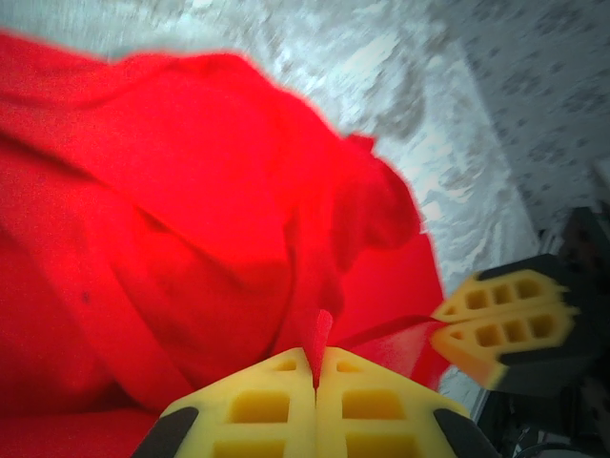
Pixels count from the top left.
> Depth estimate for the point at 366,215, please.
about 27.8 centimetres
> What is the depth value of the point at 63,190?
about 14.9 centimetres
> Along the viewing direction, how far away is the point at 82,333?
about 14.7 centimetres
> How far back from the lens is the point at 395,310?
about 28.6 centimetres
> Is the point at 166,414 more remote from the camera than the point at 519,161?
no
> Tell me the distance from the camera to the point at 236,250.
about 18.9 centimetres
